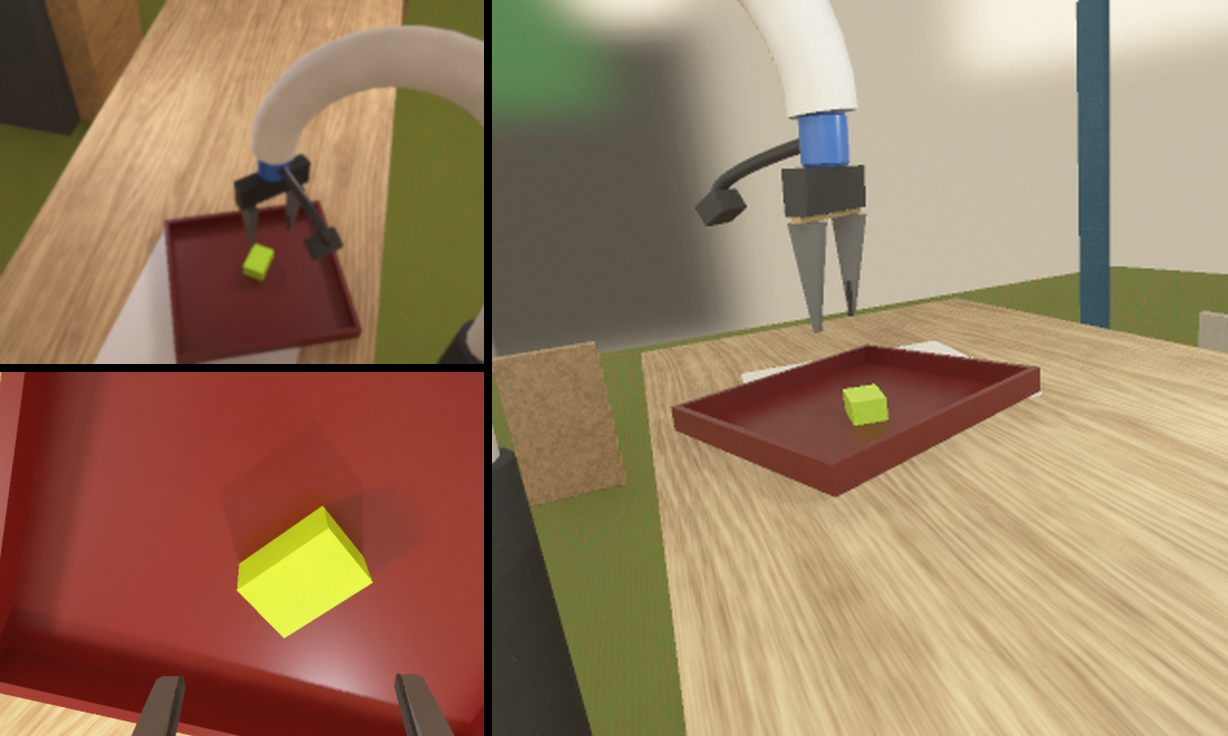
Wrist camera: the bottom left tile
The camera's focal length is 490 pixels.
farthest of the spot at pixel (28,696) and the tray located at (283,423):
the spot at pixel (28,696)
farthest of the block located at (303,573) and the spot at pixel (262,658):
the spot at pixel (262,658)
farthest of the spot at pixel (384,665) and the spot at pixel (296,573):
the spot at pixel (384,665)
